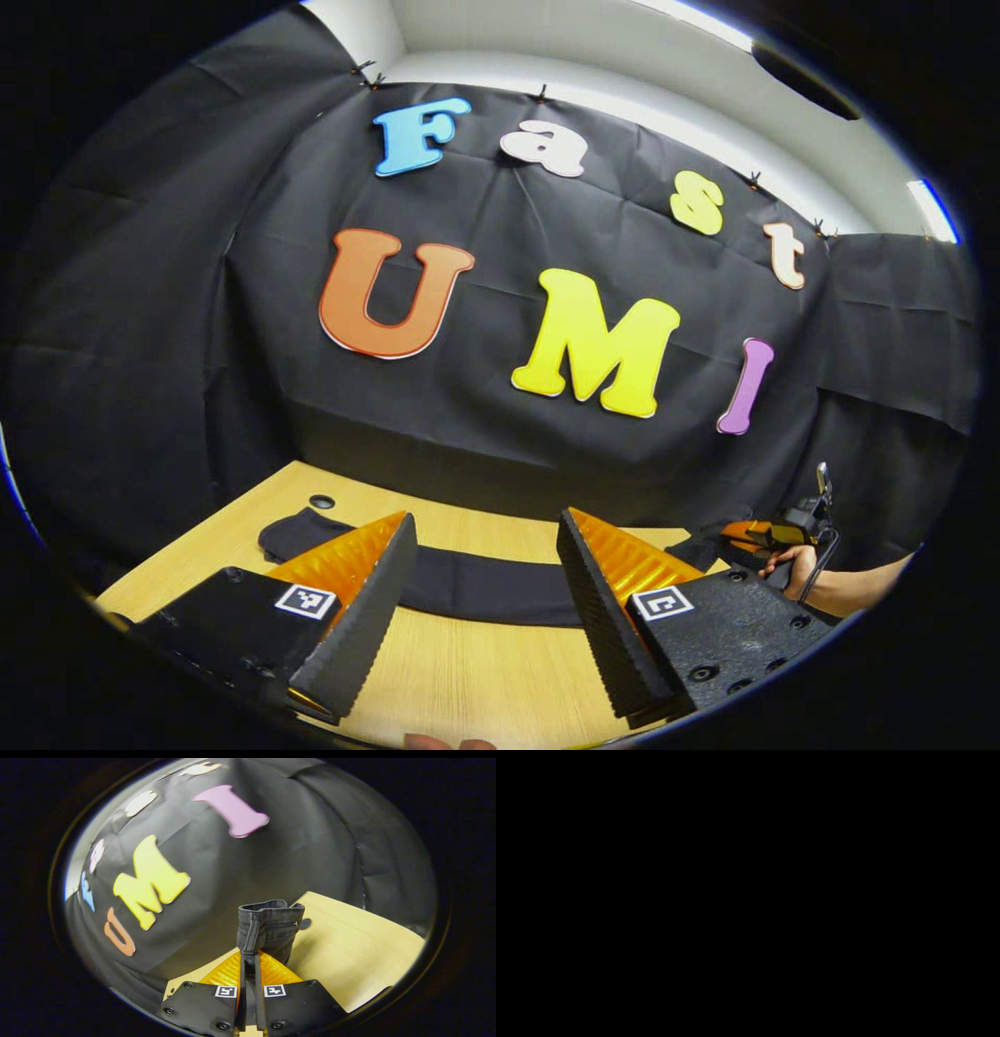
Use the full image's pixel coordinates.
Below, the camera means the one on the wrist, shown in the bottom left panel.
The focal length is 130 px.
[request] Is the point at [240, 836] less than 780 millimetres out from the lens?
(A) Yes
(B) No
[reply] A
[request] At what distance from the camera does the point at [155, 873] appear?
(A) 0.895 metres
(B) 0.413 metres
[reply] B
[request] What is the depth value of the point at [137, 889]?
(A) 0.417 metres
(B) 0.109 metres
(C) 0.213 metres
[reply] A
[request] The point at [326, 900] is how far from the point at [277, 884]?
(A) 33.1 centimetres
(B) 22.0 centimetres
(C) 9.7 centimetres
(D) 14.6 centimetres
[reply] B
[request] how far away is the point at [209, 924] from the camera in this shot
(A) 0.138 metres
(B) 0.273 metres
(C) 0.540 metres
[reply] C
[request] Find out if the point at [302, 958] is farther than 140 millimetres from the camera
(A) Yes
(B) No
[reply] A
